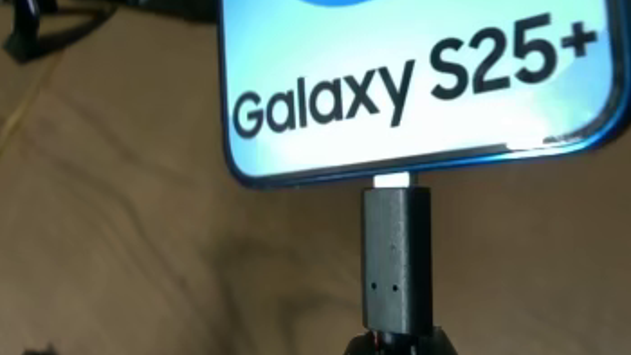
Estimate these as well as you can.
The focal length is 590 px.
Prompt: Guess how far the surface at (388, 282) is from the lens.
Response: It's 3.4 in away.

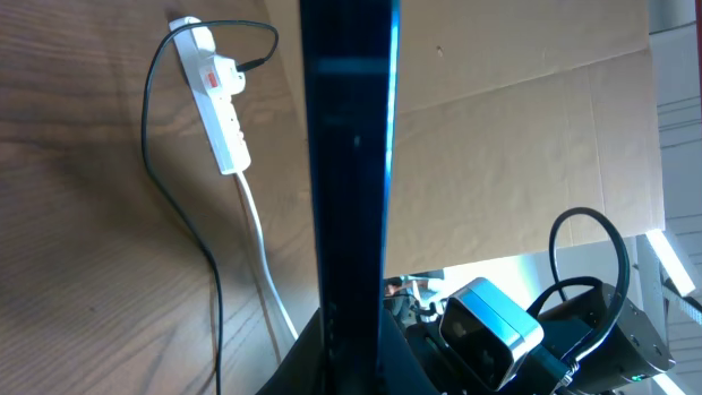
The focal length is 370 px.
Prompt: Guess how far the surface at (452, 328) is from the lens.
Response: It's 7.5 in away.

